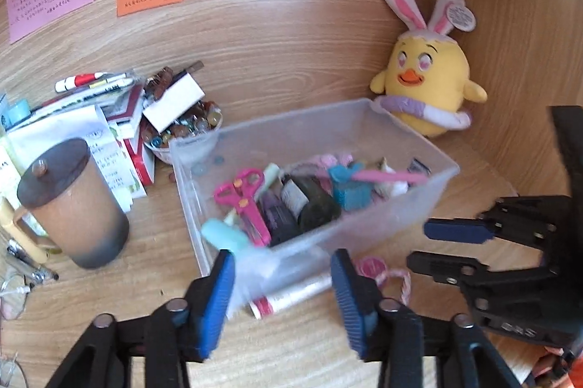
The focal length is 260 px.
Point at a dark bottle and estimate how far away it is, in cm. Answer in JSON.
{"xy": [313, 206], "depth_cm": 21.4}
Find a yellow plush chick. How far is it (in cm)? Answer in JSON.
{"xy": [425, 81], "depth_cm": 31.4}
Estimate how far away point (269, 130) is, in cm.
28.5
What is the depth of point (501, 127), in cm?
30.5
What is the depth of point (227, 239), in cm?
20.3
